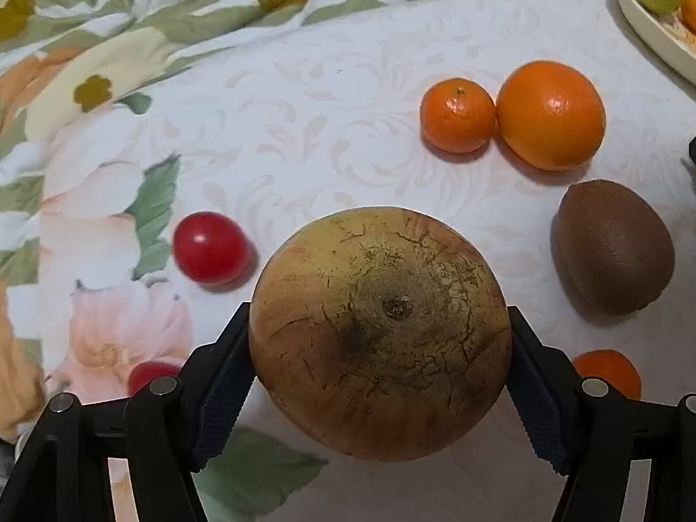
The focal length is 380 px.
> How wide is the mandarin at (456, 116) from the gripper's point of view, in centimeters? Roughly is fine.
Around 4 centimeters.
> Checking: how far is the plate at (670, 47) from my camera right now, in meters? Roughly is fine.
Around 0.21 meters.
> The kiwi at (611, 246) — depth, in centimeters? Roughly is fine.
Around 13 centimeters.
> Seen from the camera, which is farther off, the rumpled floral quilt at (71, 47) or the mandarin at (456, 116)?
The rumpled floral quilt.
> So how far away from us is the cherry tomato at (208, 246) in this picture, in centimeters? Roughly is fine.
Around 14 centimeters.
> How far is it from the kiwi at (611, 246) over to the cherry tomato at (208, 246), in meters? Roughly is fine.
Around 0.15 meters.
